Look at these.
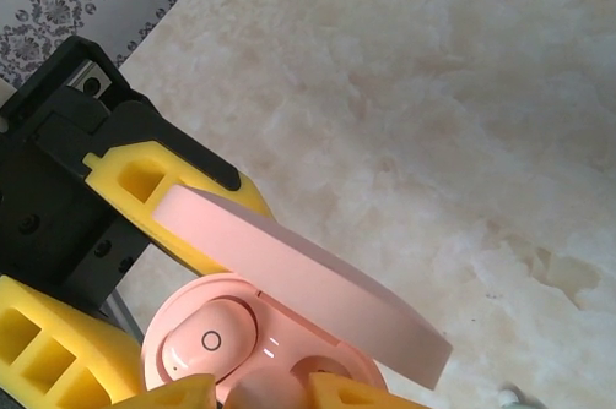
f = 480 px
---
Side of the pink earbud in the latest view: left.
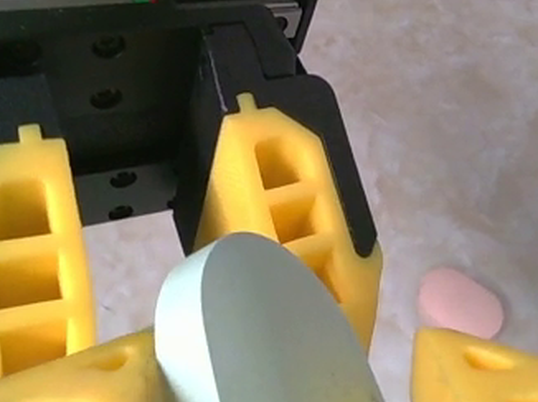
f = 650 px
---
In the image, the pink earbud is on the right.
